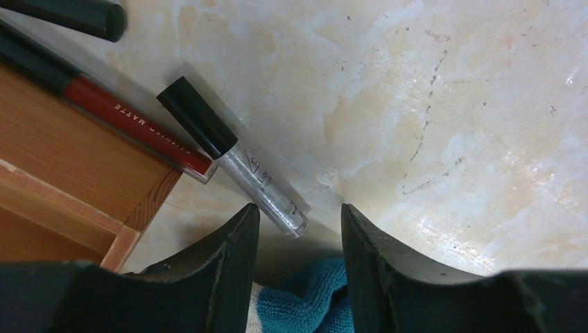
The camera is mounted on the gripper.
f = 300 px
Operator: Suppose a fan blew on the black cap at pixel (180, 98) from the side that faces away from the centre of the picture. Which way would it get pushed, right or left?
Robot: right
Operator: To blur out the black cap at pixel (180, 98) for privacy, which half of the image can stay sharp, right or left?
Robot: right
